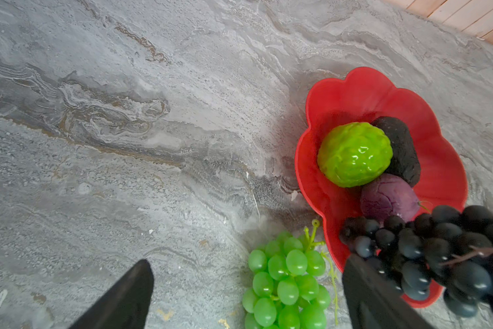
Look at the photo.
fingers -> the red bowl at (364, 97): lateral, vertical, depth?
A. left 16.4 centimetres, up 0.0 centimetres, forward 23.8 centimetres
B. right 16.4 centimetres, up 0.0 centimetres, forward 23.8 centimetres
B

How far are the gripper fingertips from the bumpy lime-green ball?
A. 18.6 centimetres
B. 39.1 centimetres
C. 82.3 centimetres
A

